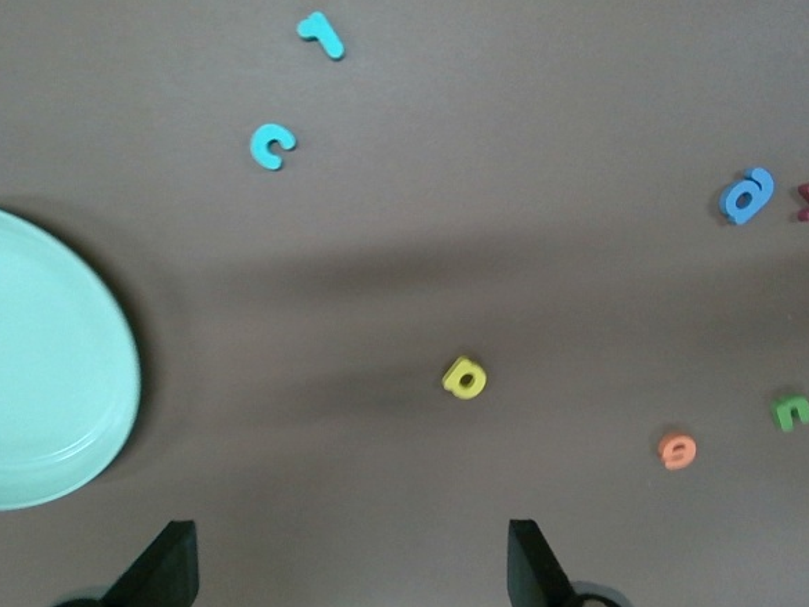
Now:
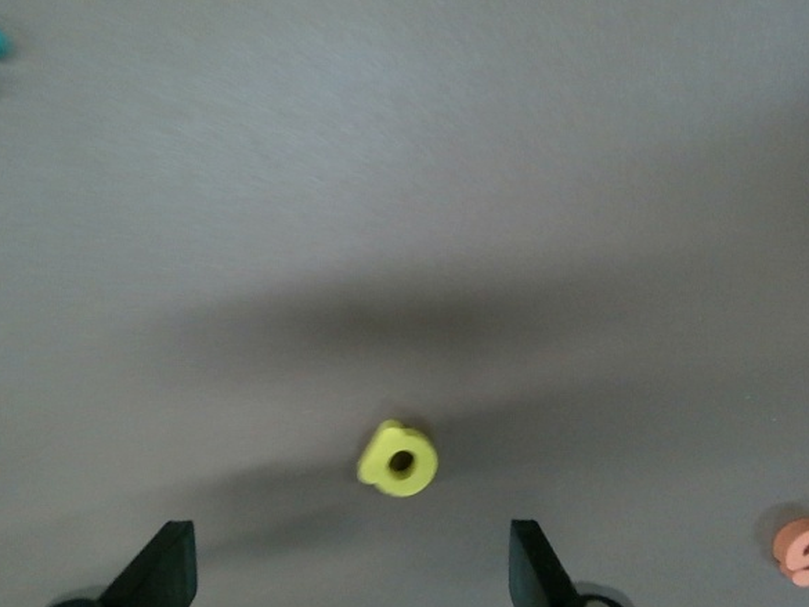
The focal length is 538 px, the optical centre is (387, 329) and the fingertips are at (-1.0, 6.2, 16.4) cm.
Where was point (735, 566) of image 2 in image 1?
[636, 455]
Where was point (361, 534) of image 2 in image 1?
[439, 417]
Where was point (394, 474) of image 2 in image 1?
[462, 385]
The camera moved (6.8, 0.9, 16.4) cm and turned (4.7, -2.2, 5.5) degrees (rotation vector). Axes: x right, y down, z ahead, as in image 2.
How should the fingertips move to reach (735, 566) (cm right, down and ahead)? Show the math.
In image 1: (636, 455)
Lens distortion: small
Corrected for the turn = (636, 455) rotated by (-4.7, 2.2, -5.5) degrees = (681, 479)
Parallax in y = 479 - 566 = -87 px
Pixels from centre = 479 - 329 = 150 px
Depth = (focal length × move down - pixels from centre × move ahead) / parallax = (538 × 0.9 - 150 × 16.4) / (-87) = (484.2 - 2460) / (-87) = -1975.8 / (-87) = 22.7 cm
Right of the camera ≈ 14.8 cm
Down from the camera ≈ 10.2 cm
Offset = (right, down, depth) - fingertips = (14.8, 10.2, 22.7) - (-1.0, 6.2, 16.4) = (15.8, 4.0, 6.3) cm
Is that point where the fingertips would close? no
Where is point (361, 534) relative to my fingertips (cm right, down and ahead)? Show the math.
In image 1: (439, 417)
Lens distortion: small
Corrected for the turn = (439, 417) rotated by (-4.7, 2.2, -5.5) degrees = (472, 457)
Parallax in x = 472 - 361 = 111 px
Pixels from centre = 472 - 387 = 85 px
Depth = (focal length × move right - pixels from centre × move ahead) / parallax = (538 × 6.8 - 85 × 16.4) / 111 = (3658.4 - 1394) / 111 = 2264.4 / 111 = 20.4 cm
Right of the camera = (x - centre x) × depth / focal length = (361 - 387) × 20.4 / 538 = -1.0 cm
Down from the camera = (y - centre y) × depth / focal length = (534 - 329) × 20.4 / 538 = 7.8 cm
Offset = (right, down, depth) - fingertips = (-1.0, 7.8, 20.4) - (-1.0, 6.2, 16.4) = (0.0, 1.6, 4.0) cm
Is that point where the fingertips would close? no
